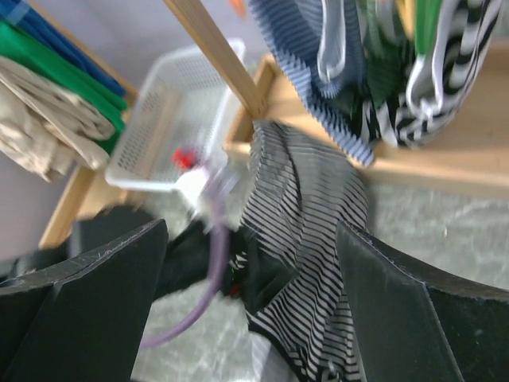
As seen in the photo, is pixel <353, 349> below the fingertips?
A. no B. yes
B. yes
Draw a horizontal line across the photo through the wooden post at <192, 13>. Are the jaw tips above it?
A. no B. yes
A. no
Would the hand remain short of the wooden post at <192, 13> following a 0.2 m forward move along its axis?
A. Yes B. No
A. Yes
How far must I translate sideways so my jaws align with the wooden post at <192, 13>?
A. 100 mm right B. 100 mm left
B. 100 mm left
